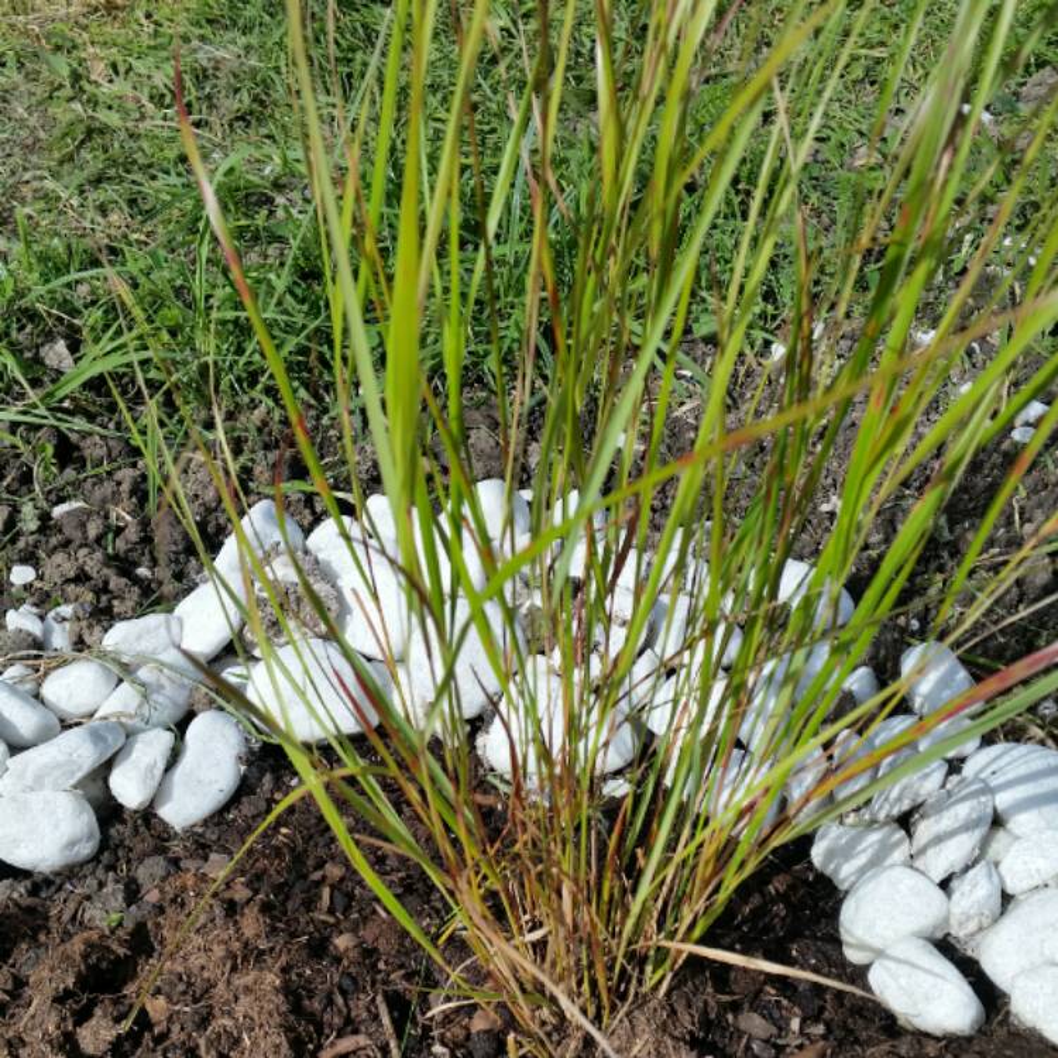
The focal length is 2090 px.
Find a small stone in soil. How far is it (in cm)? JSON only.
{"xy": [202, 770], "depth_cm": 112.4}
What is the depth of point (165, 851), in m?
1.107
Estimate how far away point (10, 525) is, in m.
1.270
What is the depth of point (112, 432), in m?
1.306
